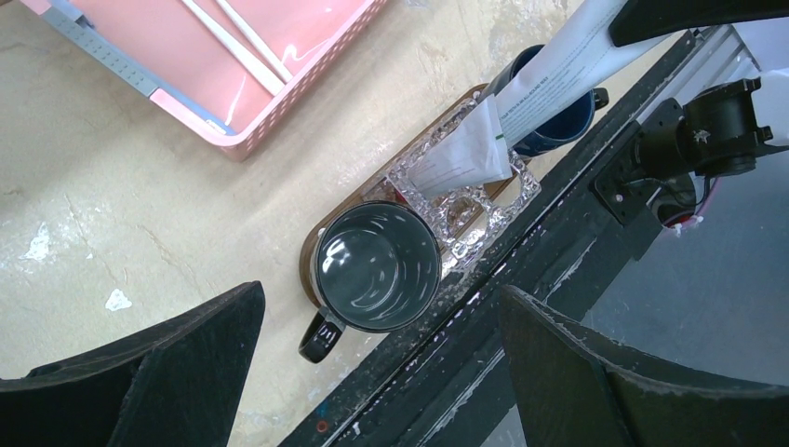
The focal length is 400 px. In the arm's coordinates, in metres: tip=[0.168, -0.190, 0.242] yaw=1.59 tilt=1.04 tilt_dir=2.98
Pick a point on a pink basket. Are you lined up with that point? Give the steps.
Pink basket: pixel (195, 67)
Going straight down, the gripper lands at: (320, 293)
Offset right in the image ≈ -0.116 m
Offset up in the image ≈ 0.200 m
Image right, in the arm's axes = (cos(yaw), sin(yaw)) = (cos(1.59), sin(1.59)) = (-0.019, 1.000)
Image up, in the arm's axes = (-sin(yaw), cos(yaw)) = (-1.000, -0.019)
Move = offset right × image right + offset up × image up = -0.116 × (-0.019, 1.000) + 0.200 × (-1.000, -0.019) = (-0.198, -0.120) m
New position = tip + move = (0.168, -0.190) + (-0.198, -0.120) = (-0.030, -0.310) m
Distance to move = √((-0.198)² + (-0.120)²) = 0.232 m
Lined up (within 0.02 m)? 0.232 ≥ 0.02, so no
